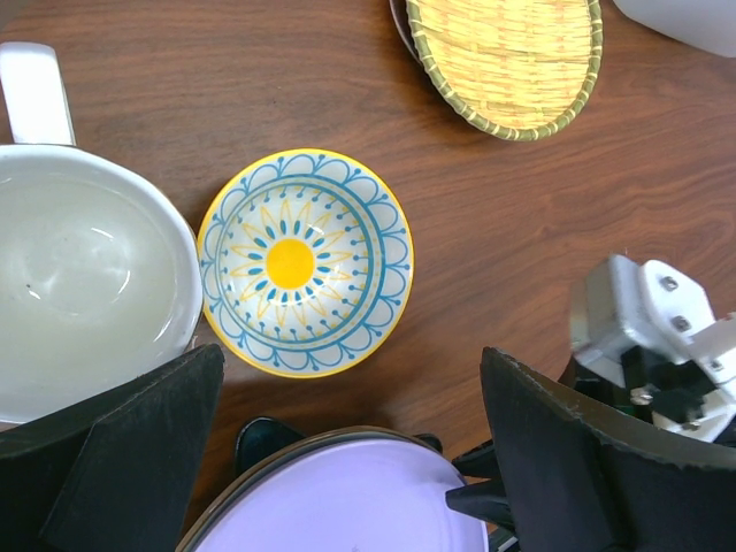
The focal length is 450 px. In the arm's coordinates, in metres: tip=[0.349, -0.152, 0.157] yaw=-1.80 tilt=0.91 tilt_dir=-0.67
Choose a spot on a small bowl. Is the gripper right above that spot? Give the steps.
Small bowl: at (305, 240)
Where the gripper would land: (253, 313)
Gap right in the picture ≈ 0.034 m
Gap up in the picture ≈ 0.043 m
Picture right, in the arm's axes = (cos(yaw), sin(yaw)) = (cos(-1.80), sin(-1.80)) = (-0.227, -0.974)
Picture up, in the arm's axes = (-sin(yaw), cos(yaw)) = (0.974, -0.227)
Move = gap right × picture right + gap up × picture up = 0.034 × (-0.227, -0.974) + 0.043 × (0.974, -0.227) = (0.034, -0.043) m
New position = tip + move = (0.349, -0.152) + (0.034, -0.043) = (0.383, -0.195) m
Length of the move = √(0.034² + (-0.043)²) = 0.055 m
Lined up (within 0.02 m)? 0.055 ≥ 0.02, so no
